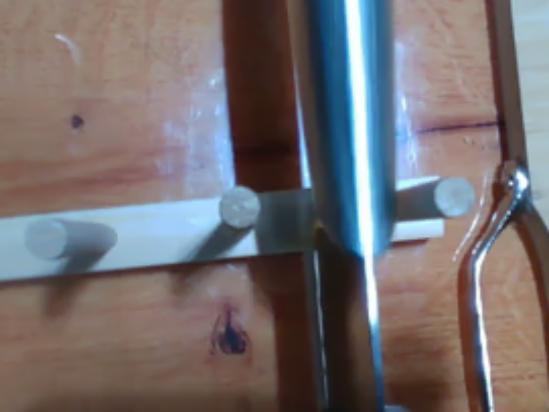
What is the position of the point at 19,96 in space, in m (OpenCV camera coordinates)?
(-0.084, -0.036, 0.297)

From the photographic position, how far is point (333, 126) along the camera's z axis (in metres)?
0.22

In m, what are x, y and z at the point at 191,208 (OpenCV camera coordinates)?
(-0.026, 0.001, 0.286)

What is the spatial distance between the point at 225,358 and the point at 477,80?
0.404 feet

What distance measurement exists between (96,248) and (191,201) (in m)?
0.04

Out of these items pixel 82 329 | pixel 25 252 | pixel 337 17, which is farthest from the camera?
pixel 82 329

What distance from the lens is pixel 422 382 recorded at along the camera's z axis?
30.0 cm

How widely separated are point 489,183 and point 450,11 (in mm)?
58

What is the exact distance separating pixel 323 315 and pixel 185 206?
0.06 metres

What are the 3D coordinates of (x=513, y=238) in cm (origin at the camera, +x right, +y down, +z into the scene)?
(7.8, 1.1, 30.6)

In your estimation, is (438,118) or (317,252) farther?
(438,118)

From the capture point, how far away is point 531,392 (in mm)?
303

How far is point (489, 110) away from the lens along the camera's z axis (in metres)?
0.31

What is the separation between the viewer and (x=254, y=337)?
29.7cm

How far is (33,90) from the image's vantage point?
29.8cm

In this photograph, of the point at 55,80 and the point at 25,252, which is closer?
the point at 25,252

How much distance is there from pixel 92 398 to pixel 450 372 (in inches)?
4.59

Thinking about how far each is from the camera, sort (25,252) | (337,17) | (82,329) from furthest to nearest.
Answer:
(82,329) → (25,252) → (337,17)

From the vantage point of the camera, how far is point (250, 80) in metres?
0.30

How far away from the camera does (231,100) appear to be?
0.992ft

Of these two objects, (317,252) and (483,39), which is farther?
(483,39)

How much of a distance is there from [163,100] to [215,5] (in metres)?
0.04

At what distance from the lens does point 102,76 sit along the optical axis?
299 mm
